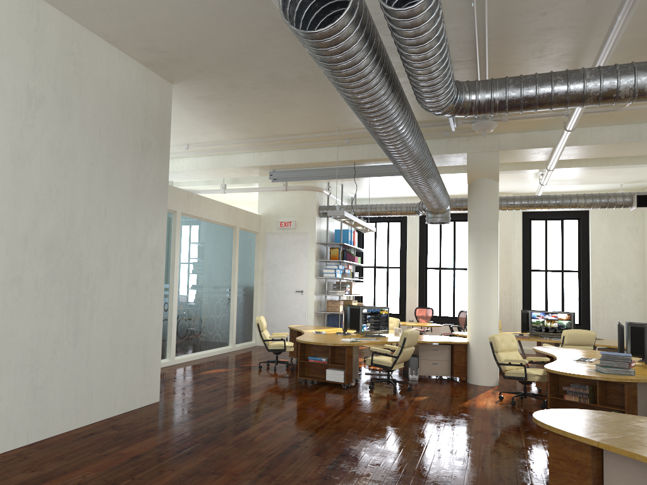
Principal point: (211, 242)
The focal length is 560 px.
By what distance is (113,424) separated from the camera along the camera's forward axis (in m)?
6.39

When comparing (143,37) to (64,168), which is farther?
(143,37)

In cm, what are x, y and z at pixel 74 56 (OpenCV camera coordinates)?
(-149, -202, 610)

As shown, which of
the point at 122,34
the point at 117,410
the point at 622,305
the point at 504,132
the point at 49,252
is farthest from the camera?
the point at 622,305

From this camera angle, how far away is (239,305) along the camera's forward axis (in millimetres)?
14104

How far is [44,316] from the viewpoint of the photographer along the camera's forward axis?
5694 mm

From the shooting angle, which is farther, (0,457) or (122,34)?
(122,34)

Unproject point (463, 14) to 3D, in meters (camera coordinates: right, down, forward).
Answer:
(2.54, -2.30, 5.65)

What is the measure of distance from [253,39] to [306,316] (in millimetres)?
9313

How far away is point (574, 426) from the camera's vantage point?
393 cm

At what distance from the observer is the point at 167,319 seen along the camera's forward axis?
10965mm

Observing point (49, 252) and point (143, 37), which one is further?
point (143, 37)

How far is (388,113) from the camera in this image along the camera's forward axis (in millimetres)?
5480

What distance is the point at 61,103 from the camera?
19.4 feet

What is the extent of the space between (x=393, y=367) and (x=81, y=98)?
6.26 metres

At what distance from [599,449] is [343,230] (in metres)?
12.1

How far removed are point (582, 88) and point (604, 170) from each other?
30.1 feet

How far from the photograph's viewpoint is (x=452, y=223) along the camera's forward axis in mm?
22804

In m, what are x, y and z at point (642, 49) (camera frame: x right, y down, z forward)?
(4.85, -2.17, 6.29)

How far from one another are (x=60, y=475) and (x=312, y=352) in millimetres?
5834

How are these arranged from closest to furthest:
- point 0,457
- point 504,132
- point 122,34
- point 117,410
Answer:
point 0,457
point 122,34
point 117,410
point 504,132

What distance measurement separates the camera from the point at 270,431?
6336mm

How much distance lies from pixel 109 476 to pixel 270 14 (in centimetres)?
469
